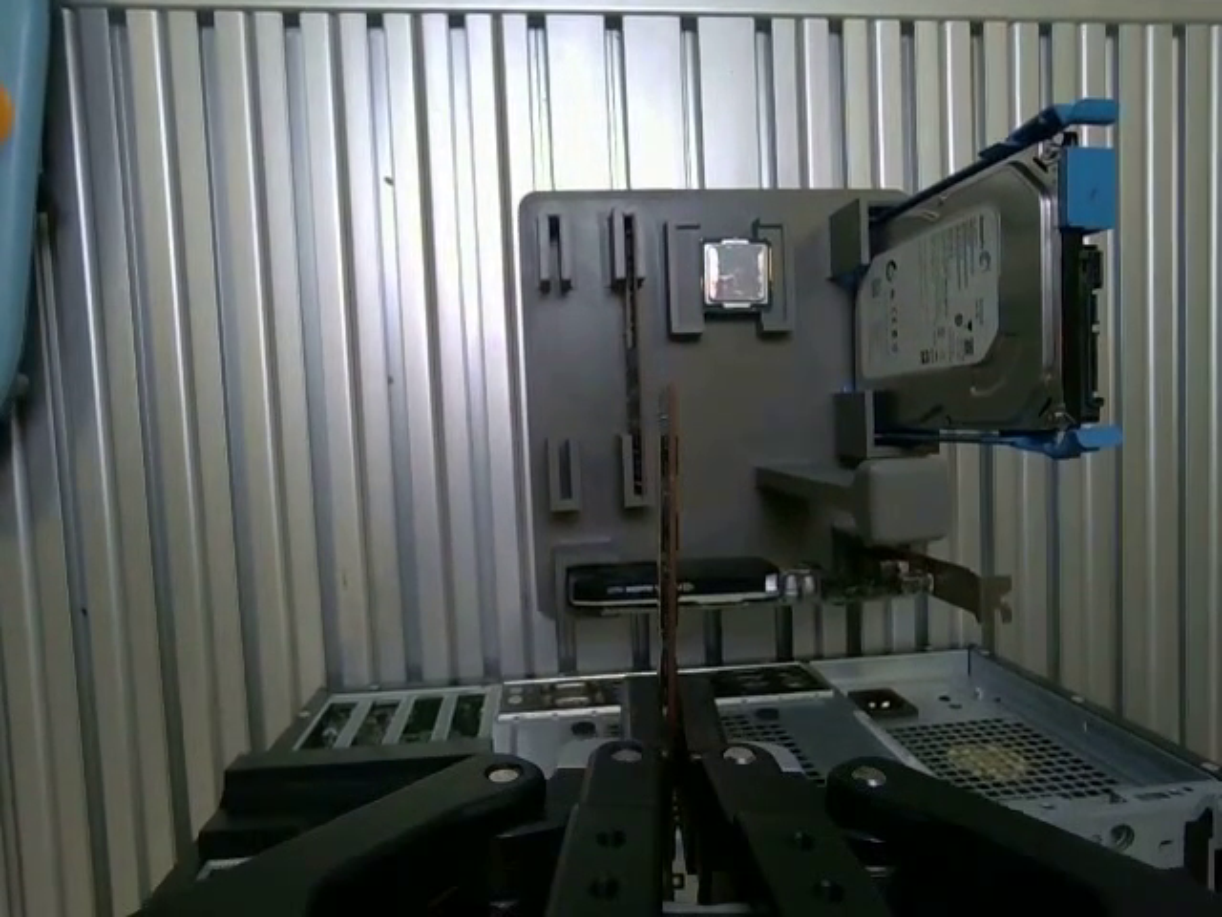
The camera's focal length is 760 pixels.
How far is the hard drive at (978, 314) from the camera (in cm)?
29.0
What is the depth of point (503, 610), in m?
0.389
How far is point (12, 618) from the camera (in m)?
0.365
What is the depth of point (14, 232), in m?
0.324
